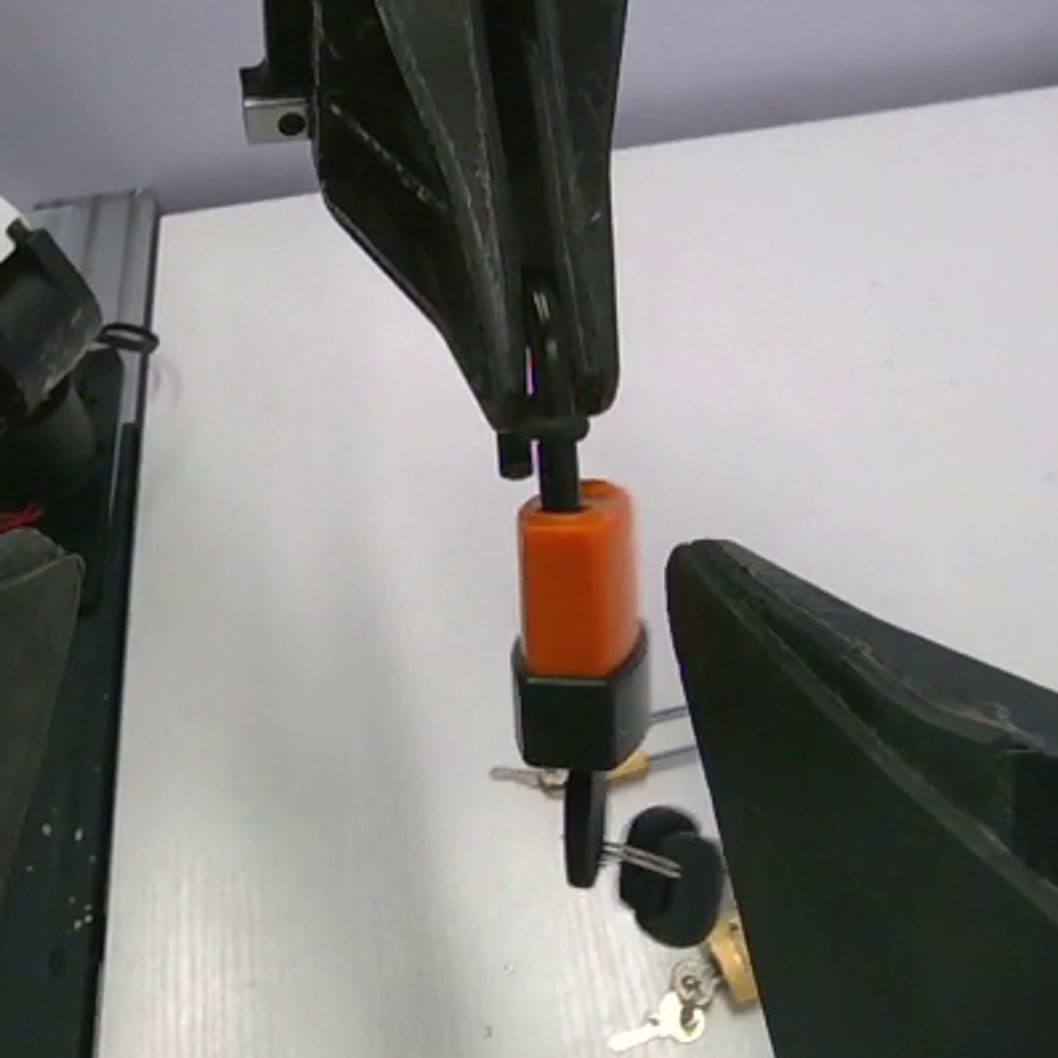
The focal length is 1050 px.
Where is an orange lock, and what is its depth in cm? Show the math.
Pixel: (575, 564)
Edges: (576, 506), (583, 676)
Size in the image = √((583 − 576)² + (676 − 506)²) = 170 px
True size ≈ 2.8 cm
Distance = focal length × true size / size in the image = 1050 × 2.8 / 170 = 17.3 cm
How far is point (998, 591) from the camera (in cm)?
48.1
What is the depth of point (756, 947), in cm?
11.4
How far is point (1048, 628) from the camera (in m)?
0.465
